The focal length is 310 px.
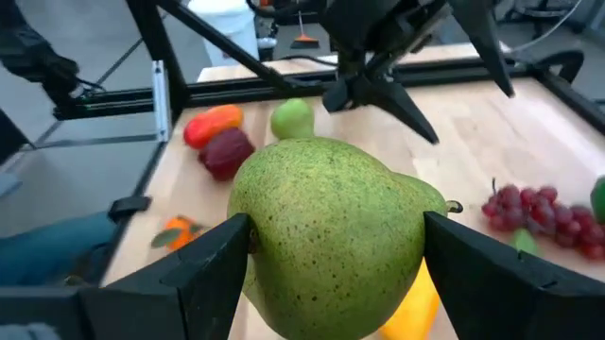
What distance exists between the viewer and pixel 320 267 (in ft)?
0.287

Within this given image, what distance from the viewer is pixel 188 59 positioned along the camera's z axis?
2.868 meters

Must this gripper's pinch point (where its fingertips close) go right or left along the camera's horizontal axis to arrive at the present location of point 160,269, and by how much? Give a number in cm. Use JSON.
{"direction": "left", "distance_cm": 4.1}

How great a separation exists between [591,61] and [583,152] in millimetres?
2529

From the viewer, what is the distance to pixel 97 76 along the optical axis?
2783 millimetres

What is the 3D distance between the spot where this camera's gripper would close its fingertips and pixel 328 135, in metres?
0.435

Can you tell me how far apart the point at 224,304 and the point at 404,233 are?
5.6 cm

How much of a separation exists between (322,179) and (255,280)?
41 mm

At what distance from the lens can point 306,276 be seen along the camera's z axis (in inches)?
3.49

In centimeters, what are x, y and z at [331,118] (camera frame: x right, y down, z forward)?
(5.1, -9.9, 56.9)

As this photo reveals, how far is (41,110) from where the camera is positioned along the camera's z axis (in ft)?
7.927

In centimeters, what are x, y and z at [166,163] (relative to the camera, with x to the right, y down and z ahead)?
(-23.3, -1.3, 51.9)

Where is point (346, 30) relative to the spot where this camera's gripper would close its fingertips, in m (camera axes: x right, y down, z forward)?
(0.020, -0.121, 0.111)

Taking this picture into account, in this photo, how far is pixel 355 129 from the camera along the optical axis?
539 mm

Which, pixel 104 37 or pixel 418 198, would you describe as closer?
pixel 418 198

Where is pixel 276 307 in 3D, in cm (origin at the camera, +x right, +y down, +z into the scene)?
(-0.9, 4.3, 9.6)

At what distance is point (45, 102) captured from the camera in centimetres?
251.2

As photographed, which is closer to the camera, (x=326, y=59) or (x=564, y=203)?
(x=564, y=203)

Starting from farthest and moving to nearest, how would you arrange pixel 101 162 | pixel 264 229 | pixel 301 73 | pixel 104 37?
pixel 104 37 → pixel 101 162 → pixel 301 73 → pixel 264 229

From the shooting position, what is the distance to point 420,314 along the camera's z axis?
26.9 centimetres

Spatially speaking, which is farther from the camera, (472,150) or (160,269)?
(472,150)

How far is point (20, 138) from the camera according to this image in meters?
2.049

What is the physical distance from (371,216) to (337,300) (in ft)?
0.086

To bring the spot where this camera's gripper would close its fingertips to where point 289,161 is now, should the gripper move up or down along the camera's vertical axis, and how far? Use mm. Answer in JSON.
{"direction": "up", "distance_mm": 22}

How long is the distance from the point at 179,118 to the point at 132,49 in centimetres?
312.6

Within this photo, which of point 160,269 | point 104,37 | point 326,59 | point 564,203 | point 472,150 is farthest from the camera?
point 104,37

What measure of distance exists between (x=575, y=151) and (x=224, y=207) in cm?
52.7
